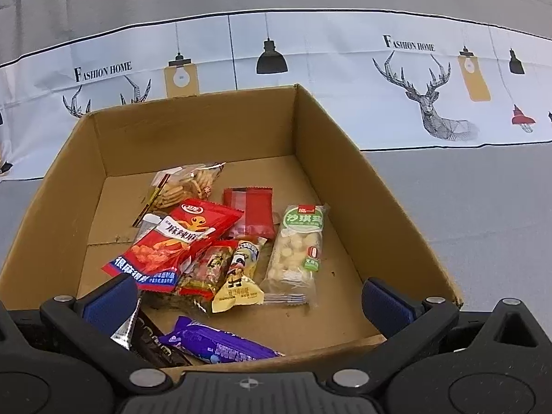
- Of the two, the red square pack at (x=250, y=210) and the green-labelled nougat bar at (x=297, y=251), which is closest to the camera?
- The green-labelled nougat bar.
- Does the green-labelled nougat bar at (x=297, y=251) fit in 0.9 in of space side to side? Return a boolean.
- False
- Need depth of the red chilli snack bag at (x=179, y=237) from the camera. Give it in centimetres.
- 29.8 cm.
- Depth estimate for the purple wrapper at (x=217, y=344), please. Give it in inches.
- 9.1 in.
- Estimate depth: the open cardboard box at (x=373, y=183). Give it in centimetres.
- 25.6 cm.
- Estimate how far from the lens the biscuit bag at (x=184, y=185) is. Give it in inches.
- 14.0 in.
